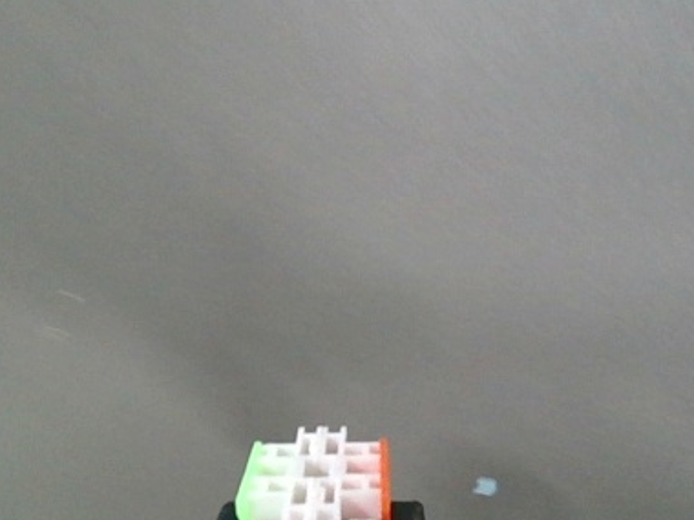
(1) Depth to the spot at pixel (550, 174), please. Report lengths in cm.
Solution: 20.6 centimeters
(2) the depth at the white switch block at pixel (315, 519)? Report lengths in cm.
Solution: 12.9 centimeters
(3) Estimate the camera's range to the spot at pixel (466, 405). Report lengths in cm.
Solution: 22.9 centimeters
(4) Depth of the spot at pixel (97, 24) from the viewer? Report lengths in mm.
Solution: 242 millimeters
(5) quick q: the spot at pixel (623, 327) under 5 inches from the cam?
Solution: no
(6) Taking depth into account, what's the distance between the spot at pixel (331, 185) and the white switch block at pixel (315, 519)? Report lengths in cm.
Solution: 12.2 centimeters
